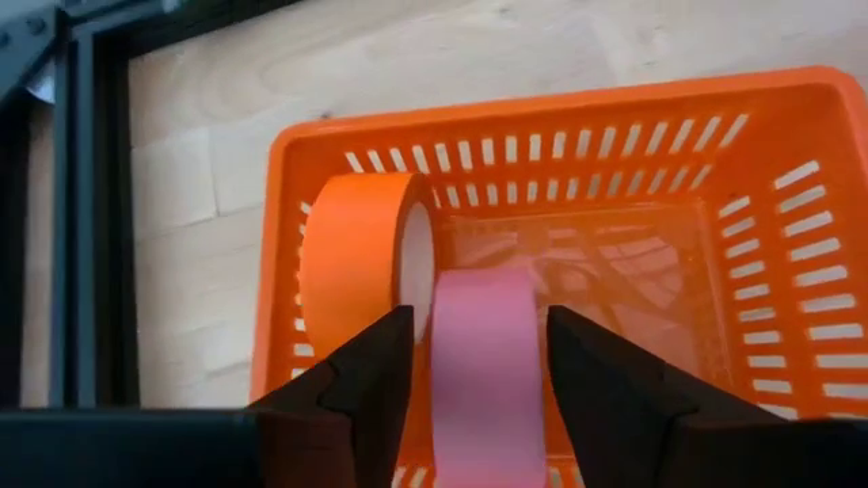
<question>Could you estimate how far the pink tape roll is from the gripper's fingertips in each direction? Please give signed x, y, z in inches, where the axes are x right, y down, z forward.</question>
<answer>0.0, 0.3, -0.5</answer>
